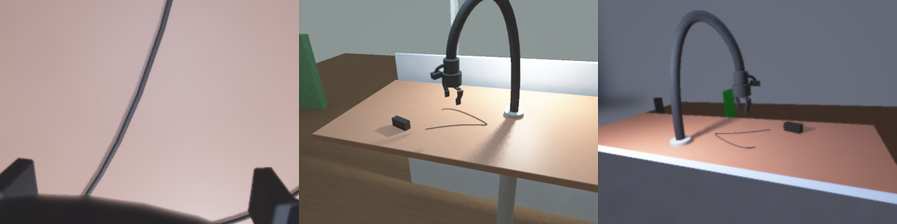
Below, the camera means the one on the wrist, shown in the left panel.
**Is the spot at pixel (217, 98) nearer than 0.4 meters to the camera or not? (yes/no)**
yes

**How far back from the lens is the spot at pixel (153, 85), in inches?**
8.7

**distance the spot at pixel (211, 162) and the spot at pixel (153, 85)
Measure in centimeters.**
7.7

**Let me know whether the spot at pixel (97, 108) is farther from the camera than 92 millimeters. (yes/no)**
yes

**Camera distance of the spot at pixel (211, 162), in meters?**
0.234

